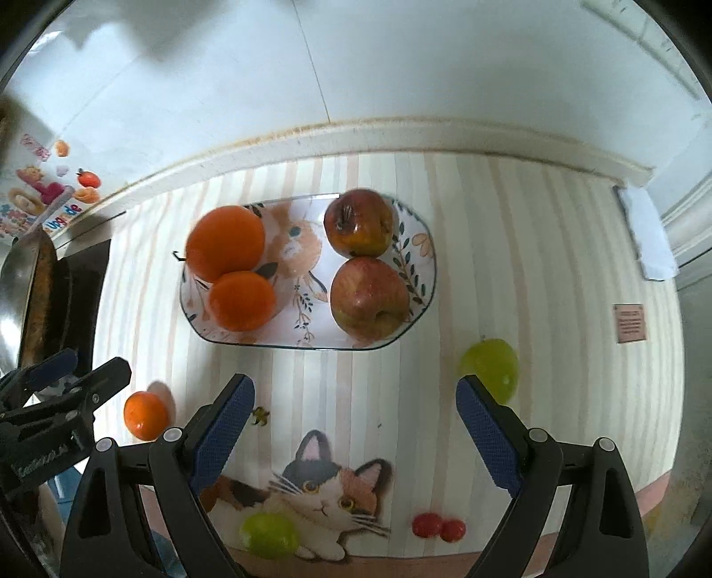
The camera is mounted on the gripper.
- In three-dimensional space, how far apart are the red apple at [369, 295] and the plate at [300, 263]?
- 11.2 centimetres
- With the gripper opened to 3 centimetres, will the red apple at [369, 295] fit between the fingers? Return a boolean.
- False
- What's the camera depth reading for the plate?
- 28.0 centimetres
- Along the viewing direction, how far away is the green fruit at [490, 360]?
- 19.8 centimetres
